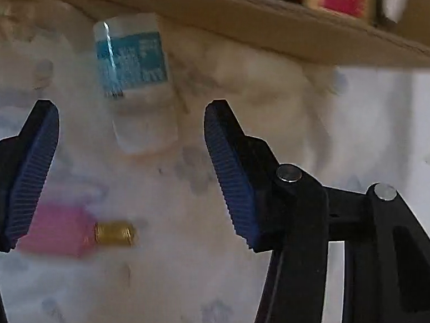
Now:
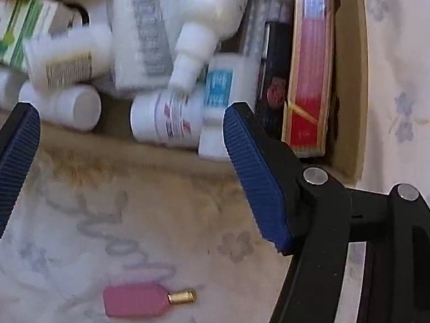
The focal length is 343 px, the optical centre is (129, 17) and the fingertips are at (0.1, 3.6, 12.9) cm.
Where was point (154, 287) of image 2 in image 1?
[77, 213]
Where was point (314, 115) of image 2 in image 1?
out of view
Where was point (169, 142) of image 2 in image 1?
out of view
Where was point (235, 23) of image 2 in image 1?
out of view
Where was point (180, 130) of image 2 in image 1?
out of view
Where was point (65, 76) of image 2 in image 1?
out of view
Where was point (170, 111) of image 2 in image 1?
out of view
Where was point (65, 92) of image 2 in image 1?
out of view
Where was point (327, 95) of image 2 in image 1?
out of view
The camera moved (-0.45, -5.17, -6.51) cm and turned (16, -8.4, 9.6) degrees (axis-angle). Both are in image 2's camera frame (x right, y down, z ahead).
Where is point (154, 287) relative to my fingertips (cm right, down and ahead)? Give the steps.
Match in image 1: (77, 213)
Lens distortion: too large to triangulate
Depth ≈ 17.5 cm
Right of the camera ≈ 1.7 cm
Down from the camera ≈ 17.9 cm
Offset = (right, down, depth) - fingertips = (1.7, 17.9, 17.5) - (0.1, 3.6, 12.9) = (1.6, 14.3, 4.6) cm
Between the fingers? no
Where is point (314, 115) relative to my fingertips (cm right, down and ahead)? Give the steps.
Match in image 1: out of view, so can't triangulate
Depth ≈ 14.5 cm
Right of the camera ≈ 9.0 cm
Down from the camera ≈ 4.8 cm
Offset = (right, down, depth) - fingertips = (9.0, 4.8, 14.5) - (0.1, 3.6, 12.9) = (8.9, 1.2, 1.6) cm
Between the fingers? no
